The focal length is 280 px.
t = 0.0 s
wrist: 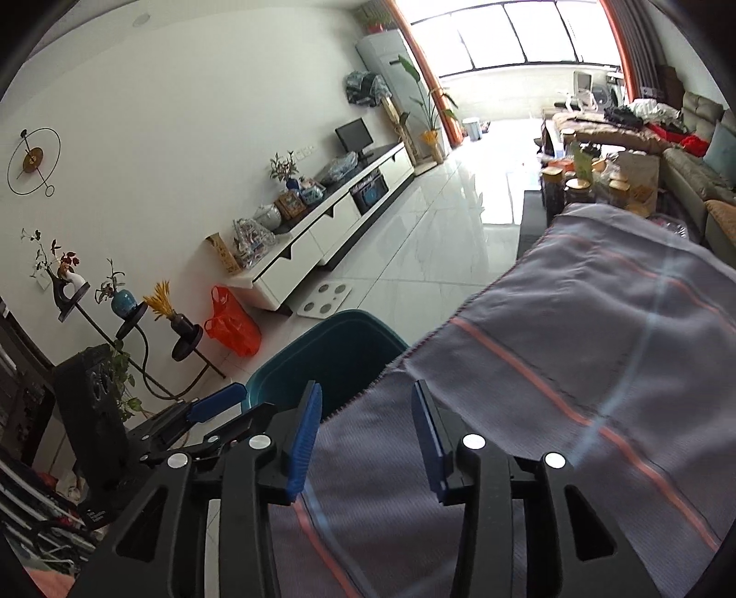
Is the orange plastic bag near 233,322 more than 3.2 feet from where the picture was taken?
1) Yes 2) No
1) Yes

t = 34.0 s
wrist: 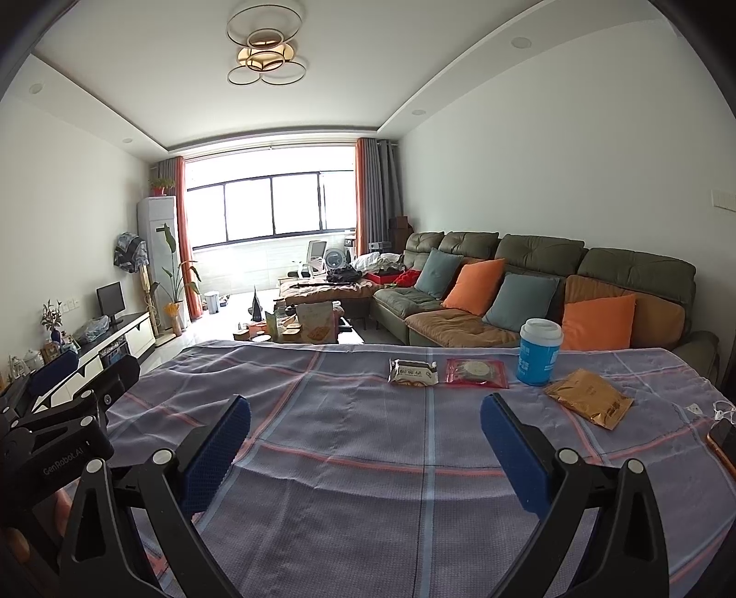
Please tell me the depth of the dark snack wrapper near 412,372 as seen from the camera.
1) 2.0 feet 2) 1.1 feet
2) 1.1 feet

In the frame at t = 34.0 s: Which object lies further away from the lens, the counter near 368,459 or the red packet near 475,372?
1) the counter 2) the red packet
2) the red packet

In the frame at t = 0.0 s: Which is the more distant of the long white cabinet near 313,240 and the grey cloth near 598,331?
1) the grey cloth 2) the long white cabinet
2) the long white cabinet

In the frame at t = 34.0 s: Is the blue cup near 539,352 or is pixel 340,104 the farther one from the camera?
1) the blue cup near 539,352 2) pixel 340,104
2) pixel 340,104

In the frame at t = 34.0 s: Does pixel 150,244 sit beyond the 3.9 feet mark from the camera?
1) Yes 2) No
1) Yes

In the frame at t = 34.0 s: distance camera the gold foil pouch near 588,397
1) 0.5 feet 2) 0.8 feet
2) 0.8 feet

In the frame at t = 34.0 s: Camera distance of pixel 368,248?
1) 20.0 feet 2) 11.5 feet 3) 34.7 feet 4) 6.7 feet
2) 11.5 feet

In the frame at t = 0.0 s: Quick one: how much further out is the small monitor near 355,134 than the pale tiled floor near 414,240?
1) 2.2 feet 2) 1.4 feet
2) 1.4 feet

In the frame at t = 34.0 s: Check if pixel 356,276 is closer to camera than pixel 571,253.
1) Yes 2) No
2) No

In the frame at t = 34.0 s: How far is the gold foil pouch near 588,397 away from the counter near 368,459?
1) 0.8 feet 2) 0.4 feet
1) 0.8 feet

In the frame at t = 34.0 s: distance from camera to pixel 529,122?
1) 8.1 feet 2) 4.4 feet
2) 4.4 feet

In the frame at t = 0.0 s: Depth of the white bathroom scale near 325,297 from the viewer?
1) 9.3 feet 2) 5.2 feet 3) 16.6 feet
2) 5.2 feet

